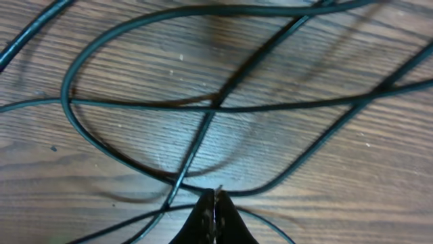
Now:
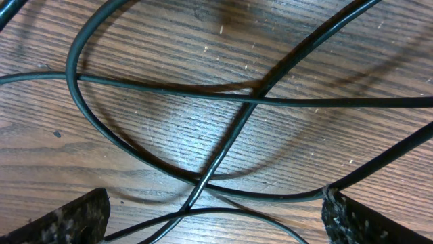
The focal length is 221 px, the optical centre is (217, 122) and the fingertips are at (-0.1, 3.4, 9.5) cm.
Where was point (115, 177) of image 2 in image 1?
[106, 183]
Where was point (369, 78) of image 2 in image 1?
[300, 87]
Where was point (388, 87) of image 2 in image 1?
[313, 92]
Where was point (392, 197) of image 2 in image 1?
[339, 182]
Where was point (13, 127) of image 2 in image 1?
[15, 145]
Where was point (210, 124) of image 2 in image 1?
[181, 131]
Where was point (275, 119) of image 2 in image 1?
[233, 124]
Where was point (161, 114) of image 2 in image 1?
[140, 126]
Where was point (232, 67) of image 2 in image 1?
[193, 85]
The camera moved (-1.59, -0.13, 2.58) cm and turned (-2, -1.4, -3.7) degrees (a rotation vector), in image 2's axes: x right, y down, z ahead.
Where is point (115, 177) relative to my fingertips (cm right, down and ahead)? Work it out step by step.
Match in image 1: (106, 183)
Lens distortion: small
With the camera's turn undone = (106, 183) rotated by (2, 1.4, 3.7) degrees = (110, 167)
Parallax in y = 167 − 177 = -10 px
Pixels from centre = 167 − 122 = 45 px
Depth = (focal length × move down − pixels from centre × move ahead) ÷ parallax = (221 × (-0.13) − 45 × 2.58) ÷ (-10) = (-28.73 − 116.1) ÷ (-10) = -144.83 ÷ (-10) = 14.5 cm
Right of the camera = (x − centre x) × depth ÷ focal length = (115 − 217) × 14.5 ÷ 221 = -6.7 cm
Down from the camera = (y − centre y) × depth ÷ focal length = (177 − 122) × 14.5 ÷ 221 = 3.6 cm
From the fingertips = (right, down, depth) − fingertips = (-6.7, 3.6, 14.5) − (-0.1, 3.4, 9.5) = (-6.6, 0.2, 5.0) cm
Between the fingers? no
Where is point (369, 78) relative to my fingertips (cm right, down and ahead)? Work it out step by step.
Match in image 1: (300, 87)
Lens distortion: small
With the camera's turn undone = (300, 87) rotated by (2, 1.4, 3.7) degrees = (309, 84)
Parallax in x = 309 − 369 = -60 px
Pixels from centre = 309 − 217 = 92 px
Depth = (focal length × move right − pixels from centre × move ahead) ÷ parallax = (221 × (-1.59) − 92 × 2.58) ÷ (-60) = (-351.39 − 237.36) ÷ (-60) = -588.75 ÷ (-60) = 9.8 cm
Right of the camera ≈ 6.9 cm
Down from the camera ≈ -2.0 cm
From the fingertips = (right, down, depth) − fingertips = (6.9, -2.0, 9.8) − (-0.1, 3.4, 9.5) = (7.0, -5.4, 0.3) cm
Between the fingers? no
